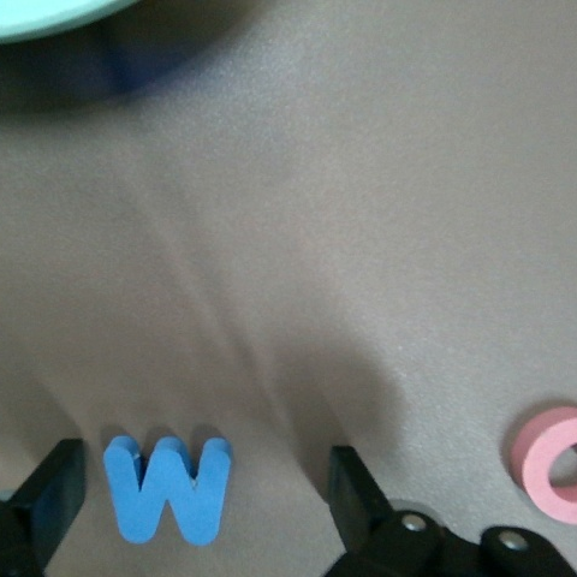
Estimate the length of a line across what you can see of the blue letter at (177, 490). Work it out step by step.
True span ~ 3.5 cm
Opposite edges: (110, 490), (223, 491)
Span in the image = sqrt((223 - 110)**2 + (491 - 490)**2) = 113 px
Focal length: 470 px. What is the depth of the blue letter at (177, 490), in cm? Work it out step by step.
Distance = focal length * true span / span in the image = 470 * 3.5 / 113 = 14.6 cm
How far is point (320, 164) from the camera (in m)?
0.13
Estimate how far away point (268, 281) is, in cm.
13.8
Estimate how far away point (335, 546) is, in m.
0.15
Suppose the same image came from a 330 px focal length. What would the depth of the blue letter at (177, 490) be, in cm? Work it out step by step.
Distance = focal length * true span / span in the image = 330 * 3.5 / 113 = 10.2 cm
